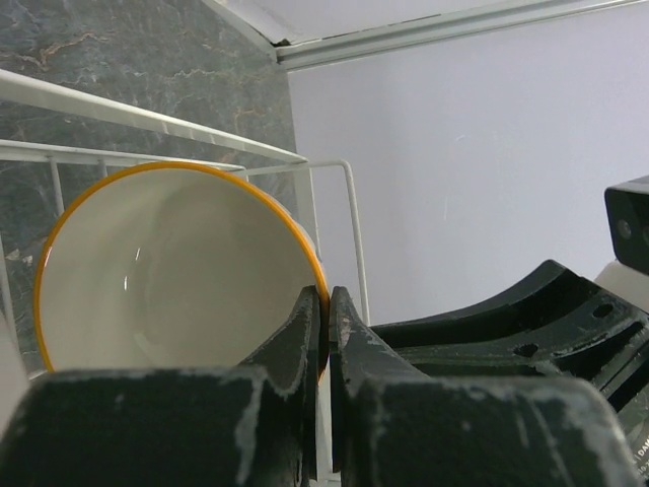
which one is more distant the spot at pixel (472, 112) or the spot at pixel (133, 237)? The spot at pixel (472, 112), by depth.
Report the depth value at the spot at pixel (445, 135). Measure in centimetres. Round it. About 62 cm from the camera.
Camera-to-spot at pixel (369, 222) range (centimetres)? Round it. It's about 66 cm away.
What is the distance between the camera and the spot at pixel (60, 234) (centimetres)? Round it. It's 14 cm away.
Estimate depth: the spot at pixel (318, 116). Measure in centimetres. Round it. Its depth is about 65 cm.
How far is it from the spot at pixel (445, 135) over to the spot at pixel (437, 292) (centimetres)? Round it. ~25 cm
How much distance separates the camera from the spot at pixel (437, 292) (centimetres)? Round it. The spot at pixel (437, 292) sits about 66 cm away.
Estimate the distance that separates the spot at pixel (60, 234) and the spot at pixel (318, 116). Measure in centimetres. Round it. Estimated: 56 cm.
